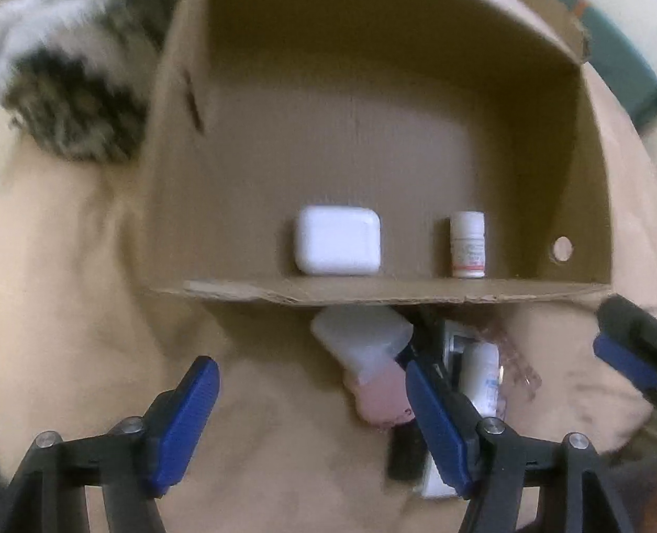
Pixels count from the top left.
Depth of the point at (365, 75) from the viewer?
A. 149 cm
B. 41 cm
C. 22 cm
D. 78 cm
C
what depth is the bottle near (480, 379) at
A. 10 cm
B. 17 cm
B
distance from camera to the white rounded case near (336, 248)?
A. 68 cm
B. 19 cm
C. 45 cm
D. 29 cm
B
the point at (212, 206) further from lens than the point at (407, 177)
A. Yes
B. No
B
